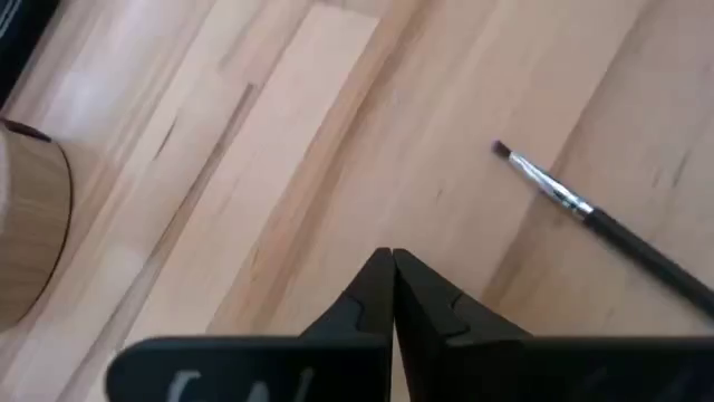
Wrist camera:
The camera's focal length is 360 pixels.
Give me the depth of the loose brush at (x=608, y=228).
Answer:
11 cm
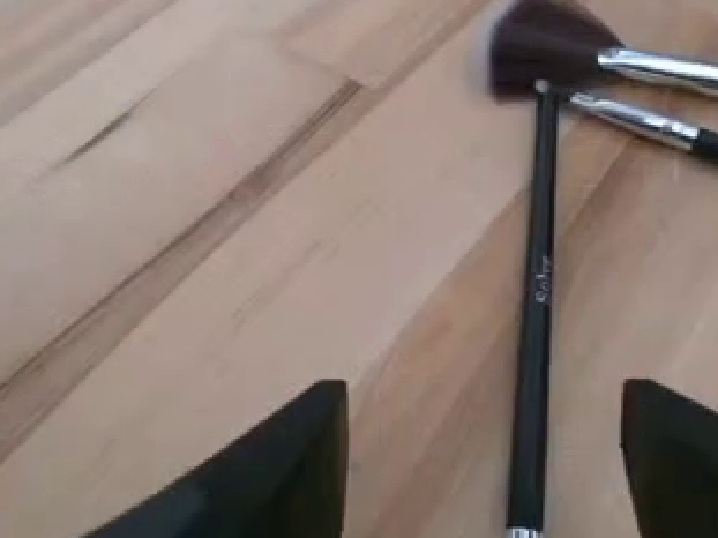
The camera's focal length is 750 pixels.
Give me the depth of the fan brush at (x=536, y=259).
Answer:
16 cm
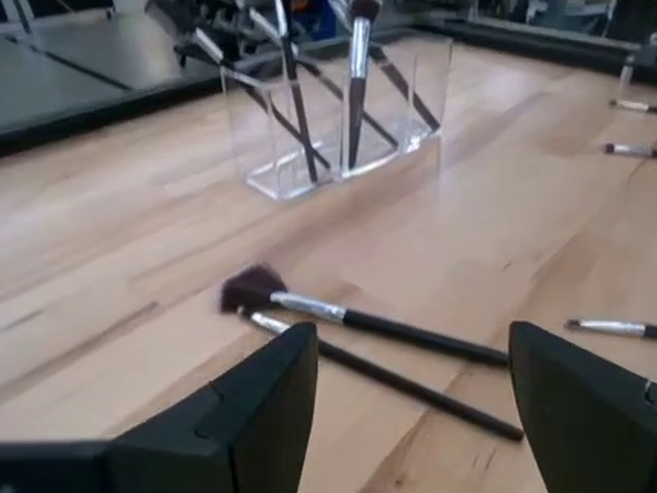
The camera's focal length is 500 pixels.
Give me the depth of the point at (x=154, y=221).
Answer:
33 cm
